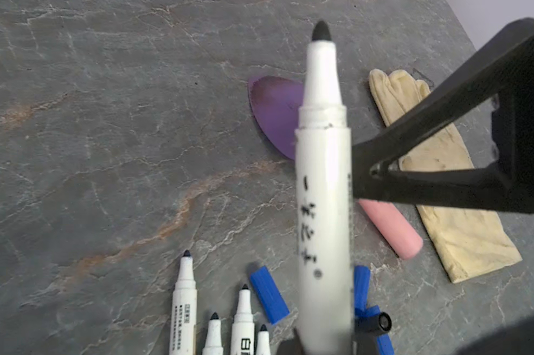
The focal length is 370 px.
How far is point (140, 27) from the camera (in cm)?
30.7
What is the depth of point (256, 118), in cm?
32.1
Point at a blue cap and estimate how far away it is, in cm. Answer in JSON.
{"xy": [270, 297], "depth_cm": 24.3}
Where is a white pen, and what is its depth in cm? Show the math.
Pixel: (324, 135)
Endpoints: (298, 252), (349, 252)
Size in the image = 349 - 298 = 51 px
Physical size ≈ 1.2 cm
Depth = focal length × physical size / size in the image = 370 × 1.2 / 51 = 8.7 cm
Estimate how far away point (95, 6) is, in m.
0.29
